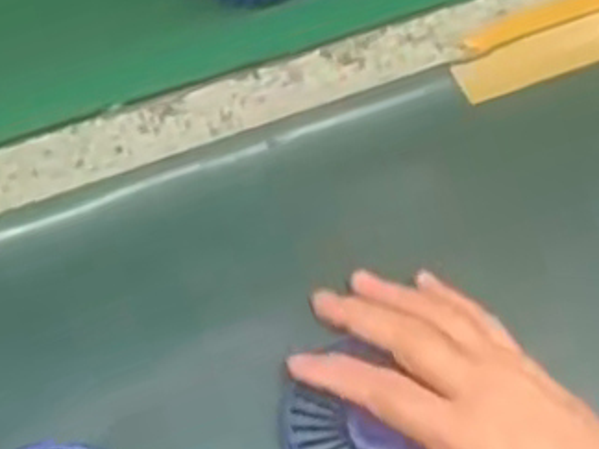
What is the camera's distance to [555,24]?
0.590 meters

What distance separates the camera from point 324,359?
0.492 meters

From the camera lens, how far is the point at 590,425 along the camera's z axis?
18.44 inches

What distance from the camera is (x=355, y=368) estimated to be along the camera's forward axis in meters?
0.487

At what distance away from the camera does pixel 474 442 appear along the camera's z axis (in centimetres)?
45.8

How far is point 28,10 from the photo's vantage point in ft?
2.414

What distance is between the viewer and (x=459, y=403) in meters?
0.463
